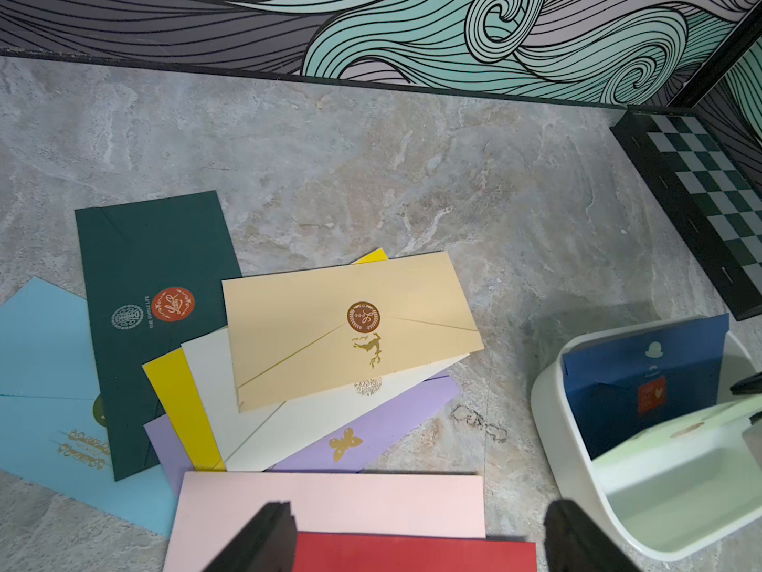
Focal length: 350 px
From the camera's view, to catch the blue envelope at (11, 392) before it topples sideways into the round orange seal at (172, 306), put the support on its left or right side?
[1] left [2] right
2
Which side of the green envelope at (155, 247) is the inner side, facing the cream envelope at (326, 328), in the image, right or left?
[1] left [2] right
2
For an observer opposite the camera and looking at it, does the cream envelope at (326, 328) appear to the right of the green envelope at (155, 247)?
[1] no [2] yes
1
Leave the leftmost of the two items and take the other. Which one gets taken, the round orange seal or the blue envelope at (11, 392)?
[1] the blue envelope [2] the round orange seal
2
